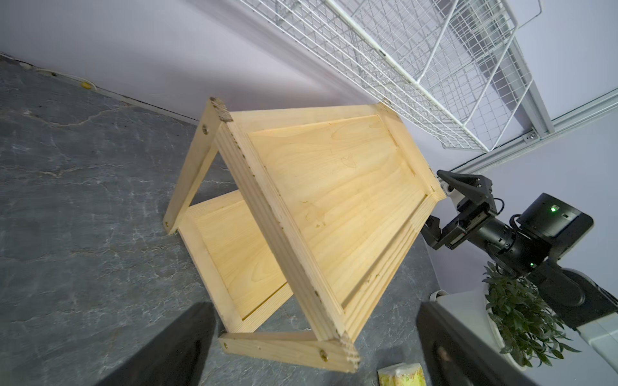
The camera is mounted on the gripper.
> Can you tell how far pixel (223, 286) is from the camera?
about 28.5 cm
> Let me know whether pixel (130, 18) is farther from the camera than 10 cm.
yes
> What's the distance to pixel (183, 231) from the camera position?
about 28.3 cm
